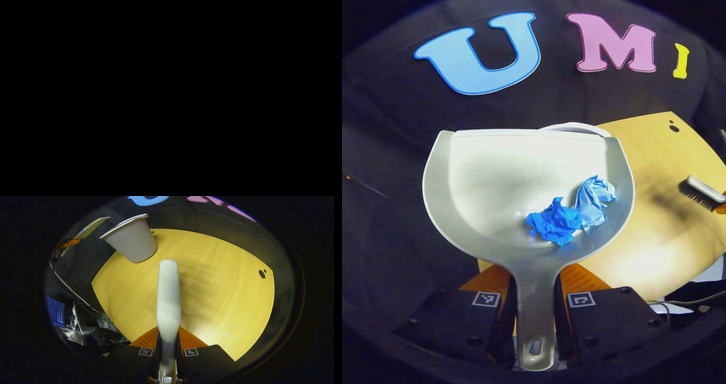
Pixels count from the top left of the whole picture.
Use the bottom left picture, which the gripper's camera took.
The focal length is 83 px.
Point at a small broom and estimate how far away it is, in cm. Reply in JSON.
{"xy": [168, 298], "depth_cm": 10.5}
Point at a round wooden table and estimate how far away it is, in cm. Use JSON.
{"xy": [214, 294], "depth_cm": 22.9}
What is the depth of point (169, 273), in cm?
11.8
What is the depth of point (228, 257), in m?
0.249
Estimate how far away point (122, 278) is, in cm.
34.1
